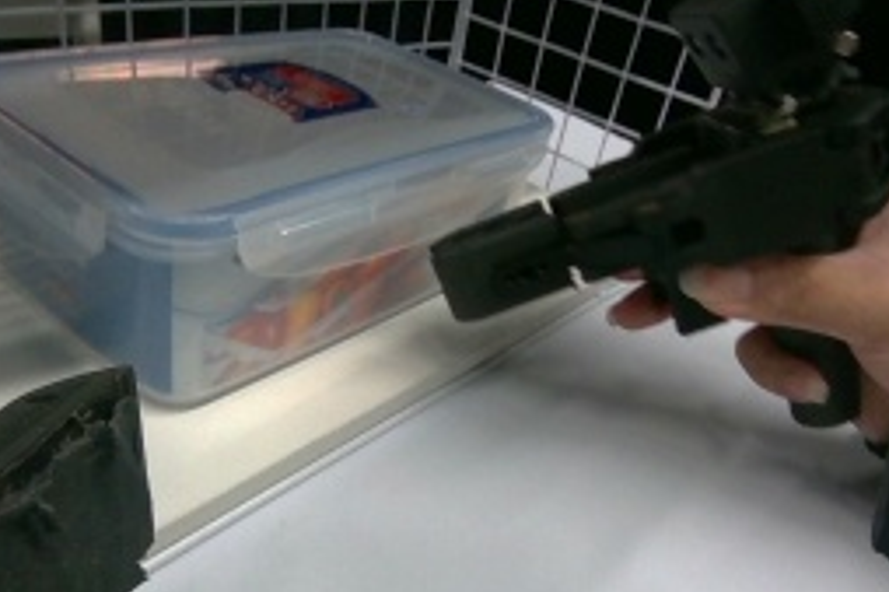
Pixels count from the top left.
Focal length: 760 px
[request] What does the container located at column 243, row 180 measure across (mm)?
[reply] The container located at column 243, row 180: about 185 mm.
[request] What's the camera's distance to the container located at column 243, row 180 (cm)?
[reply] It's roughly 21.9 cm from the lens.
